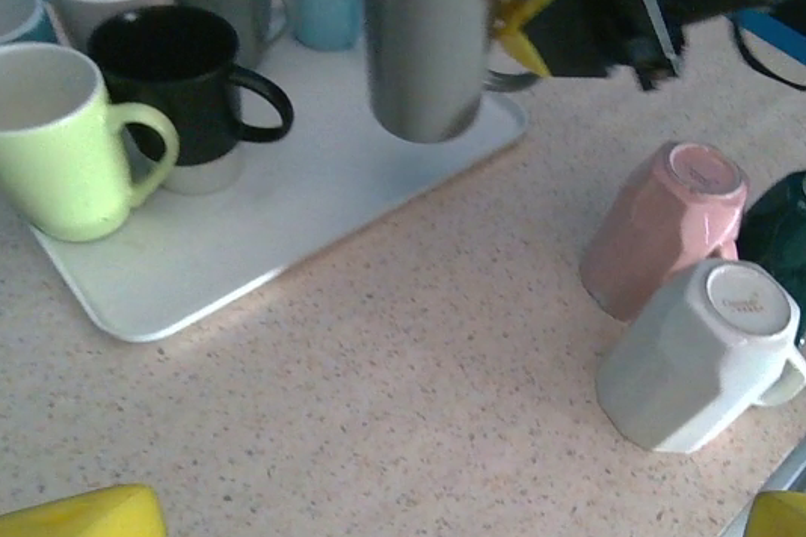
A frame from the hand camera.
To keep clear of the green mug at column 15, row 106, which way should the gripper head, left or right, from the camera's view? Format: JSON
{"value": "right"}
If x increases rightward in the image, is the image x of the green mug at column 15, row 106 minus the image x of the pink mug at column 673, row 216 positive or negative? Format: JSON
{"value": "negative"}
